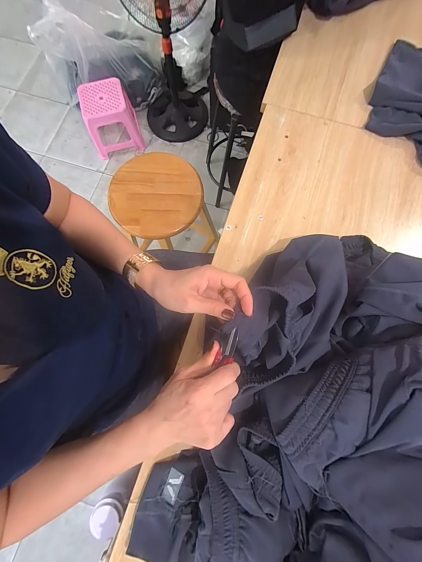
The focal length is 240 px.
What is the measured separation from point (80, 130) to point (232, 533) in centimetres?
186.3

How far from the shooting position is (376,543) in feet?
0.91

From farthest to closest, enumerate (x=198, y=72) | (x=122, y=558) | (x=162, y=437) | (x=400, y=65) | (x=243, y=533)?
(x=198, y=72), (x=400, y=65), (x=122, y=558), (x=243, y=533), (x=162, y=437)

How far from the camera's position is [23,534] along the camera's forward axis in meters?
0.26

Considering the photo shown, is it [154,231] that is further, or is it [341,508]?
[154,231]

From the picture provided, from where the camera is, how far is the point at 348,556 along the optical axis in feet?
0.95

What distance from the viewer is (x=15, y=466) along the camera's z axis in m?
0.20

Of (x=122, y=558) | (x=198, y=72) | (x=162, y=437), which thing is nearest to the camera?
(x=162, y=437)

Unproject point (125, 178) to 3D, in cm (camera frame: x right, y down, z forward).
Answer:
(-25.9, -31.0, 72.0)

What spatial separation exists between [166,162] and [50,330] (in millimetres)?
666

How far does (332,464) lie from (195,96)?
1.88 m

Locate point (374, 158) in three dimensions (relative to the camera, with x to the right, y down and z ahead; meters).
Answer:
(0.378, -0.285, 0.550)

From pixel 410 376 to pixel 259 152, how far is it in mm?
515

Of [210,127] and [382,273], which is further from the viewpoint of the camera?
[210,127]

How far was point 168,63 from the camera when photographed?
1.39 metres

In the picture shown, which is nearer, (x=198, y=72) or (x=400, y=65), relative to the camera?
(x=400, y=65)

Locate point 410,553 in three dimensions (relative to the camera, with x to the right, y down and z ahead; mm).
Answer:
(221, 302, 263)

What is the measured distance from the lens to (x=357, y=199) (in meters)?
0.54

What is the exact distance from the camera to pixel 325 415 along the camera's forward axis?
32.6 centimetres

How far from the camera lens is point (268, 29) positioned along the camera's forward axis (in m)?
0.60

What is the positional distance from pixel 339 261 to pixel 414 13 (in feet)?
2.51

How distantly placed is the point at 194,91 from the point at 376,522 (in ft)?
6.61

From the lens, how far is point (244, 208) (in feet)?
1.74
